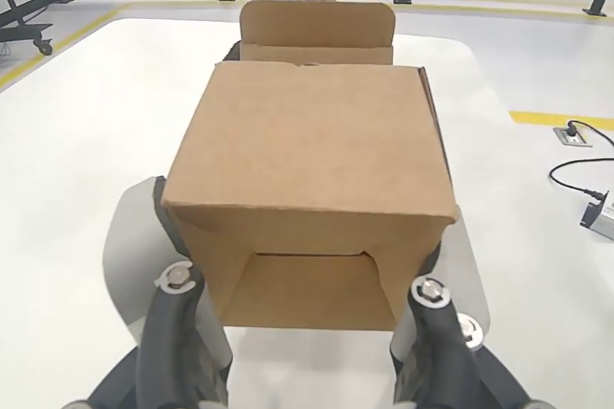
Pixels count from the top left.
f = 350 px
Operator: Is the carton more than 4 centimetres wide, edge to edge?
A. No B. Yes
Robot: B. Yes
Operator: From this vantage point, how far off is the carton?
A. 5 centimetres B. 3 centimetres C. 20 centimetres D. 11 centimetres
Robot: D. 11 centimetres
